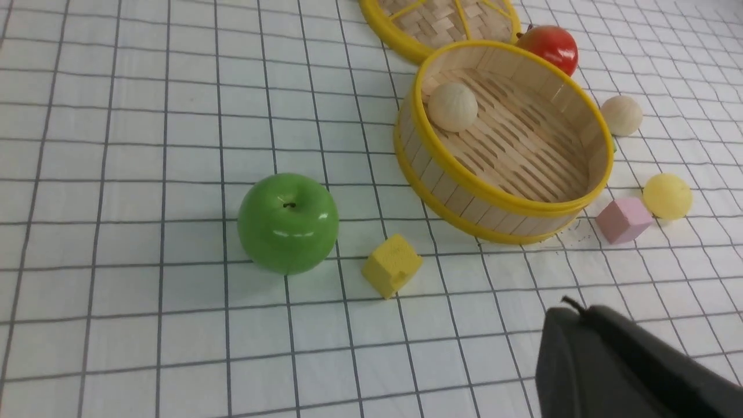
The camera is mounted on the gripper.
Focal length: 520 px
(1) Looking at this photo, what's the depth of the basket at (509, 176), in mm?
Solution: Its depth is about 543 mm.
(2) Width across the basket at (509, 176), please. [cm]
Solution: I'd put it at 21.4 cm.
